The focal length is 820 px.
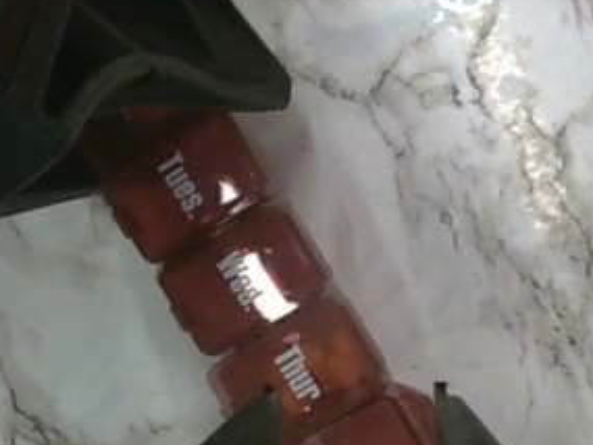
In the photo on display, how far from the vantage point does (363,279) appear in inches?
9.72

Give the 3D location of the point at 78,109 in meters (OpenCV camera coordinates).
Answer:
(-0.034, -0.017, 0.135)

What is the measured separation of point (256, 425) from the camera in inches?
5.09

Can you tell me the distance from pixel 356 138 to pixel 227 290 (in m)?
0.07

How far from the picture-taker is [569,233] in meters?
0.23

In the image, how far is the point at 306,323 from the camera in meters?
0.20

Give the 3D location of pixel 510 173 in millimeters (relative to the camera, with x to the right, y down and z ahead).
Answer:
(64, -14, 239)

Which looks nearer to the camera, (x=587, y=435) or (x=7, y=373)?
(x=587, y=435)

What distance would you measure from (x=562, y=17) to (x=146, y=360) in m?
0.17

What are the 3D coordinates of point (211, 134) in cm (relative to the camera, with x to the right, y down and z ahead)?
(-2.0, -2.1, 20.9)

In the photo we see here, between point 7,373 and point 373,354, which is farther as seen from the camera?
point 7,373

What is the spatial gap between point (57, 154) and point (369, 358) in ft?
0.33

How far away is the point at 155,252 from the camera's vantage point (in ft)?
0.68

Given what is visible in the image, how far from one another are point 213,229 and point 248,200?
11 millimetres

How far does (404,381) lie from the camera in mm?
239

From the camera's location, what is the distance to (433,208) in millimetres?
244

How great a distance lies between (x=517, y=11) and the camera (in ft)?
0.81

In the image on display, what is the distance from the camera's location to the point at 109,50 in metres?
0.15

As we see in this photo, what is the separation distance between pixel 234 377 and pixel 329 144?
0.09 meters

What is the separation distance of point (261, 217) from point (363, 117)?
64mm
